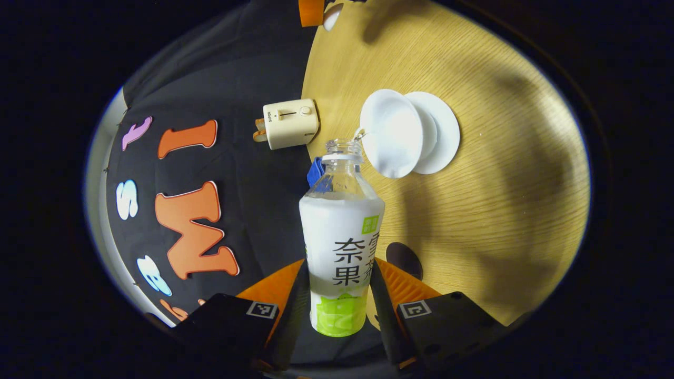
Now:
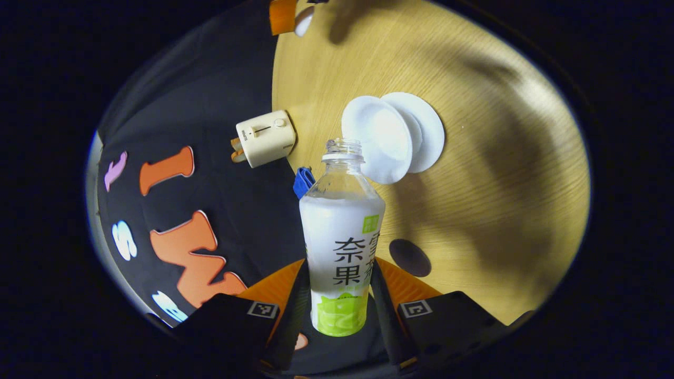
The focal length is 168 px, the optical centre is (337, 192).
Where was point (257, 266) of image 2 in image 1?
[253, 246]
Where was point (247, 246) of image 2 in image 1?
[249, 223]
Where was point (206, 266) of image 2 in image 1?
[203, 237]
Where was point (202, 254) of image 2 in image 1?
[203, 224]
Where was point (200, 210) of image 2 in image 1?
[211, 181]
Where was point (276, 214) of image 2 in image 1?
[284, 198]
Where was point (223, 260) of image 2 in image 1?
[222, 233]
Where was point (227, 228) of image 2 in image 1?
[233, 203]
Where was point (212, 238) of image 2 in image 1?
[217, 210]
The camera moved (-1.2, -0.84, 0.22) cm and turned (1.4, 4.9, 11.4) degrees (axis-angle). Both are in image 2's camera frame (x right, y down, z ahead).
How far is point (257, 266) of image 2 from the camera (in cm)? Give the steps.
Match in image 1: (253, 246)
Lens distortion: too large to triangulate
Depth by eye ≈ 46.3 cm
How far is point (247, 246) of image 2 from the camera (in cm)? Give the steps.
Match in image 1: (249, 223)
Lens distortion: too large to triangulate
Depth by eye ≈ 47.8 cm
